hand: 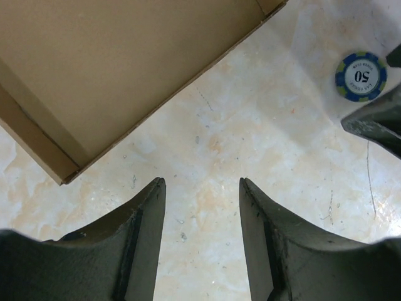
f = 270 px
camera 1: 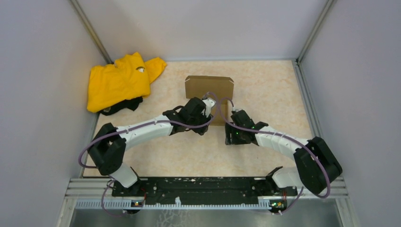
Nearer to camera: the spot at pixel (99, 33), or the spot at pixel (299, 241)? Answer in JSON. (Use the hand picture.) {"result": "spot at pixel (299, 241)"}
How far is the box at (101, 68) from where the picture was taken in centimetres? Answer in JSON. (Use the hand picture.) {"result_cm": 20}
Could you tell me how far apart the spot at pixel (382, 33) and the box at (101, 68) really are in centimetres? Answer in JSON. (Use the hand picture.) {"result_cm": 22}
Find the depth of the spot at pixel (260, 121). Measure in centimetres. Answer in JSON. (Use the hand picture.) {"result_cm": 22}
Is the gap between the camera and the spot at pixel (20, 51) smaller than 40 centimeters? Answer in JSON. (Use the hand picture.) {"result": true}
